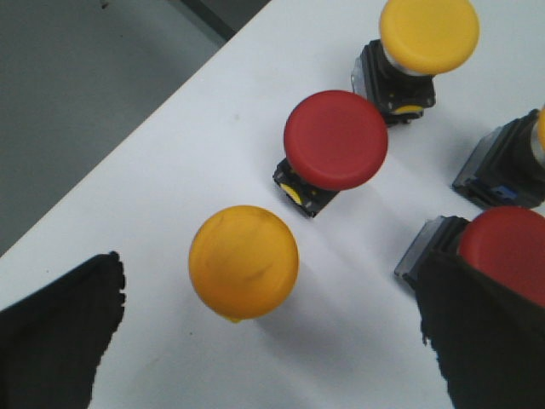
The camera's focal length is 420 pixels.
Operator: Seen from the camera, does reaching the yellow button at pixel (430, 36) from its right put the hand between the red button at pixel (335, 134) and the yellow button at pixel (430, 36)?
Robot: No
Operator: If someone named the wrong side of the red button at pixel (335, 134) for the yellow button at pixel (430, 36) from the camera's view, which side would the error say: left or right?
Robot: Left
